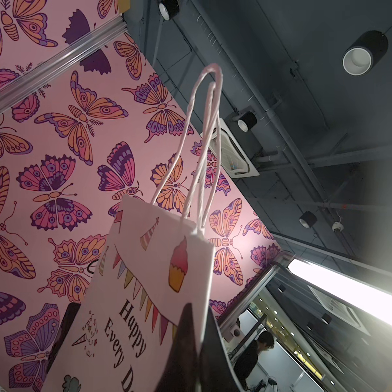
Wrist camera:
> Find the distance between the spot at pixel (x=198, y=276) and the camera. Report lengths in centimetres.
Approximately 9.2 cm
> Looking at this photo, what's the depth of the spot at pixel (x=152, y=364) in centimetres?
Approximately 9.7 cm
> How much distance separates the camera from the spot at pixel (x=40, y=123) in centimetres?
Approximately 68.2 cm
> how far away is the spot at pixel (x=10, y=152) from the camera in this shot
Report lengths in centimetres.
Approximately 66.2 cm
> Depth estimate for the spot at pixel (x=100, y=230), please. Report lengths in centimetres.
Approximately 73.6 cm
